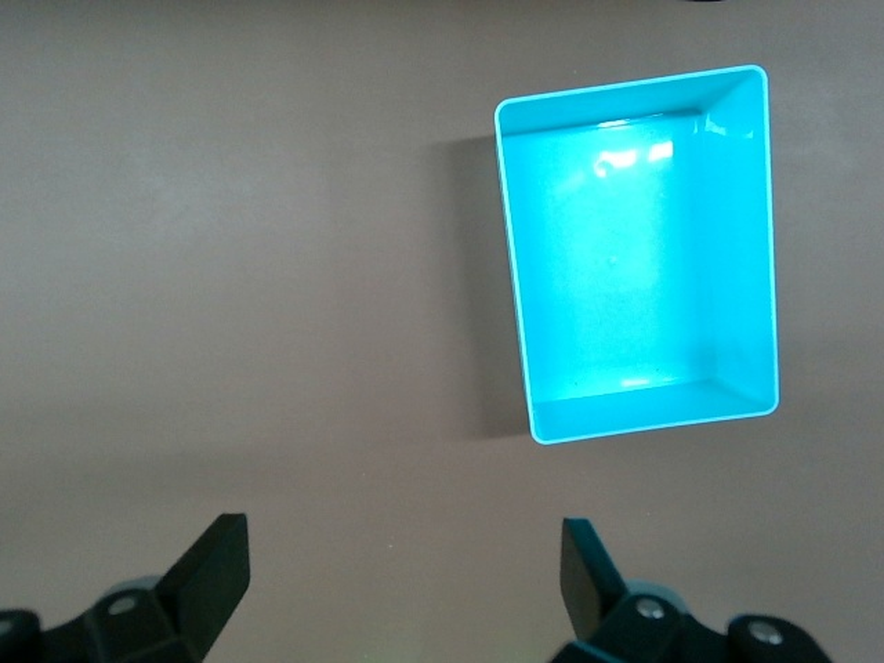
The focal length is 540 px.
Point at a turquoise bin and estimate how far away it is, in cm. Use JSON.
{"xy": [637, 183], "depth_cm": 57.5}
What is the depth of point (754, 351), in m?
0.525
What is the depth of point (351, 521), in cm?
63.9
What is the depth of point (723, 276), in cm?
56.3
